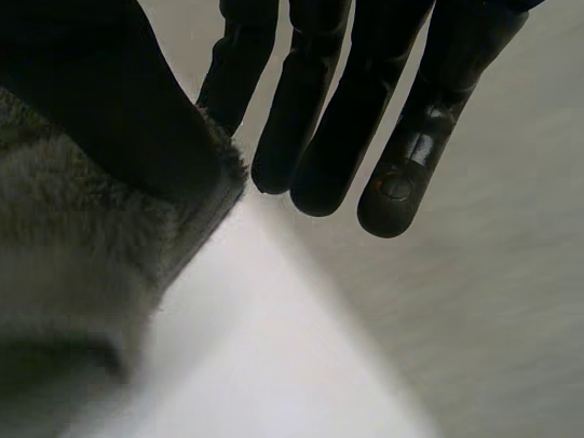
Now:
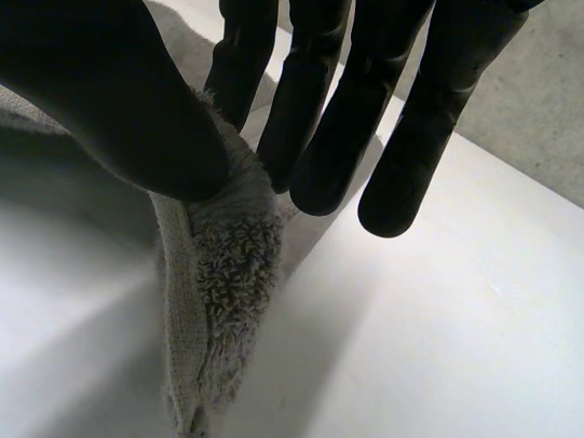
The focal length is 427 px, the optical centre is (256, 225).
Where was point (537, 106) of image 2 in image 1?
[348, 258]
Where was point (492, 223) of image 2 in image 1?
[250, 376]
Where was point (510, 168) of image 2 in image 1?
[311, 304]
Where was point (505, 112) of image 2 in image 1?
[324, 253]
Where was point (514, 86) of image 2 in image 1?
[336, 234]
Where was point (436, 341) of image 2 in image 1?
out of view
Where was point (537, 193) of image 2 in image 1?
[320, 339]
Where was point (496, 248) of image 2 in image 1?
[235, 409]
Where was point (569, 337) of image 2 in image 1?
out of view
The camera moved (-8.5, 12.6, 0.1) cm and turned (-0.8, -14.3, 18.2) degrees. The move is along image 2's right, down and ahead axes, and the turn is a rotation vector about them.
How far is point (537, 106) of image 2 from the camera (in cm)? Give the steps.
Same point in image 1: (348, 258)
Lens distortion: small
Corrected for the turn = (348, 258) rotated by (0.8, 14.3, -18.2) degrees = (472, 204)
Shift in y = 204 − 106 = 98 px
Pixels from centre = 204 − 225 = -21 px
Depth = (focal length × move down − pixels from centre × move ahead) / shift = (427 × 12.6 − (-21) × 0.1) / 98 = (5380.2 − (-2.1)) / 98 = 5382.3 / 98 = 54.9 cm
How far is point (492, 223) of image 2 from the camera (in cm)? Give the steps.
Same point in image 1: (250, 376)
Lens distortion: small
Corrected for the turn = (250, 376) rotated by (0.8, 14.3, -18.2) degrees = (406, 352)
Shift in y = 352 − 223 = 129 px
Pixels from centre = 352 − 225 = 127 px
Depth = (focal length × move down − pixels from centre × move ahead) / shift = (427 × 12.6 − 127 × 0.1) / 129 = (5380.2 − 12.7) / 129 = 5367.5 / 129 = 41.6 cm
